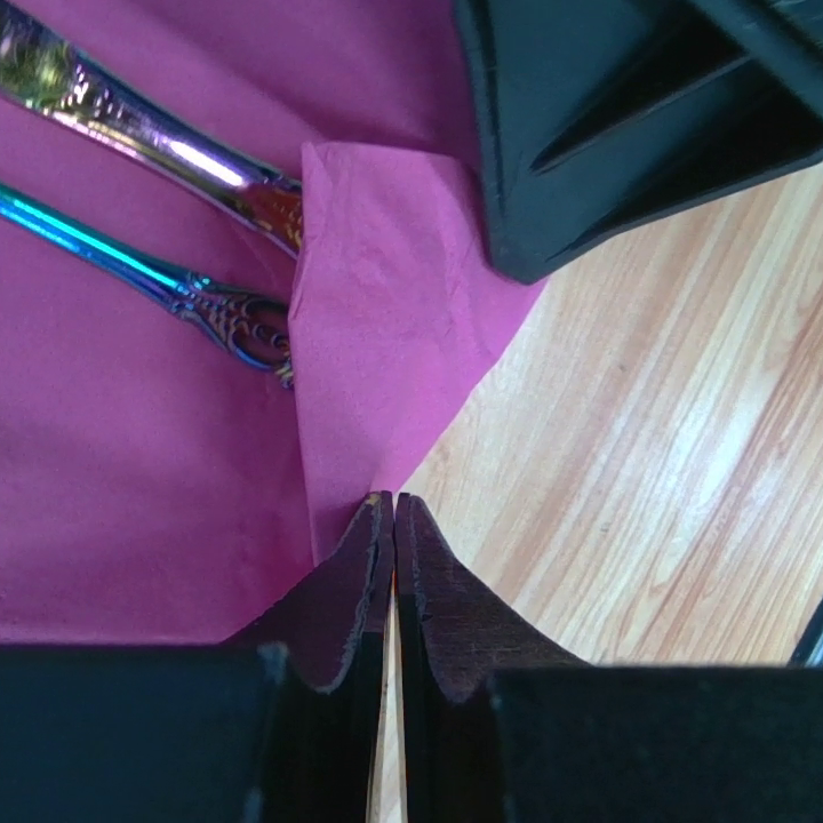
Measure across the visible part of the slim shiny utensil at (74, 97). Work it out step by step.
True span ~ 1.4 cm
Edge pixels: (60, 124), (93, 62)
Span in the image = sqrt((93 - 60)**2 + (124 - 62)**2) = 70 px
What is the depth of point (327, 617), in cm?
8.5
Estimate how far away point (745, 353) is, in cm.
22.2
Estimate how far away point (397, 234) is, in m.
0.156
